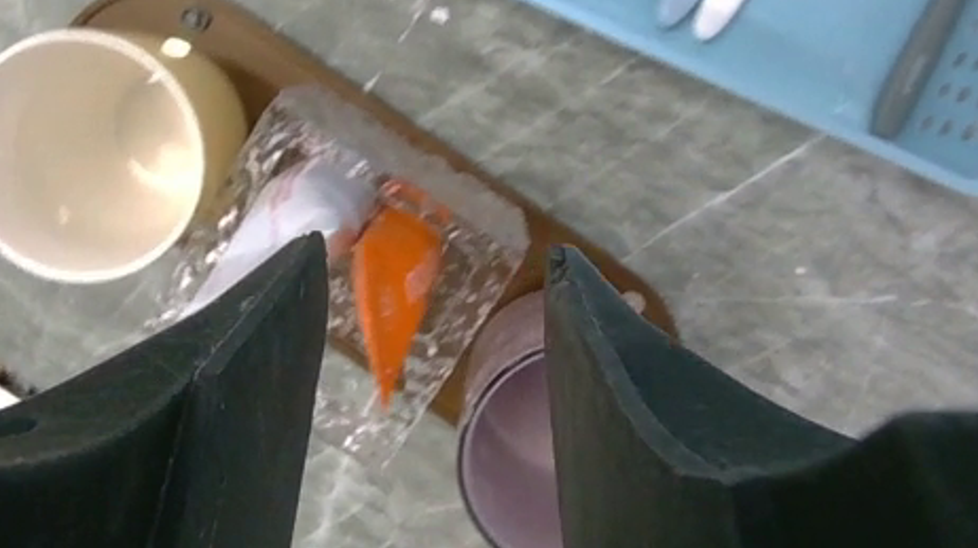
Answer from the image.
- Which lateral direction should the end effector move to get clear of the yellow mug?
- right
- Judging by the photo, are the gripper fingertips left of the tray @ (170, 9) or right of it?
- right
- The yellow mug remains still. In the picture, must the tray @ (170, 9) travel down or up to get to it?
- down
